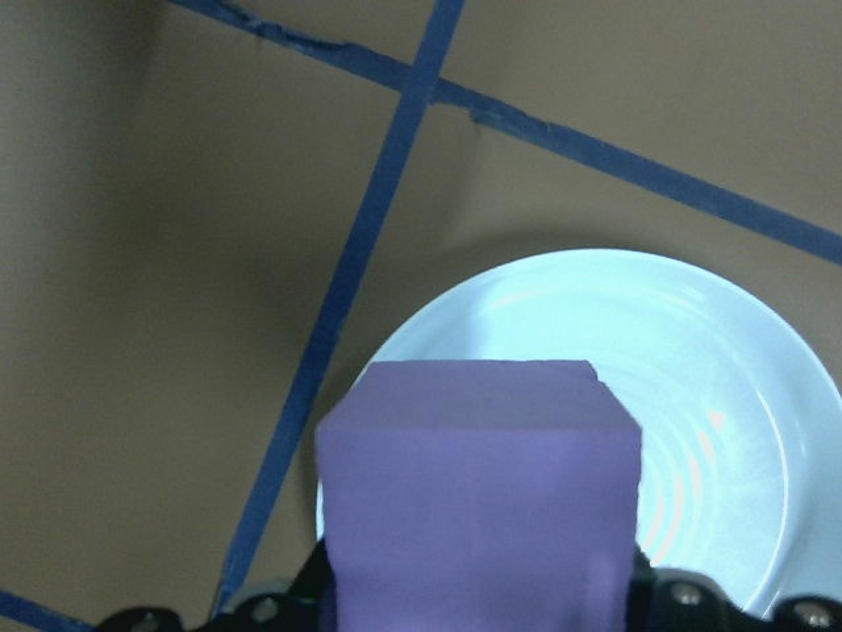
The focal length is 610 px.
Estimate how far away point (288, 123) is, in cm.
22.7
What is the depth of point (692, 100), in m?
0.230
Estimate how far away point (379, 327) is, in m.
0.235
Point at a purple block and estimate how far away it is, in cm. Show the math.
Position in the image: (480, 479)
Edge pixels: (324, 496), (636, 496)
Apparent span = 636 − 324 = 312 px
True span ≈ 6.0 cm
Distance = focal length × true span ÷ apparent span = 610 × 6.0 ÷ 312 = 11.7 cm
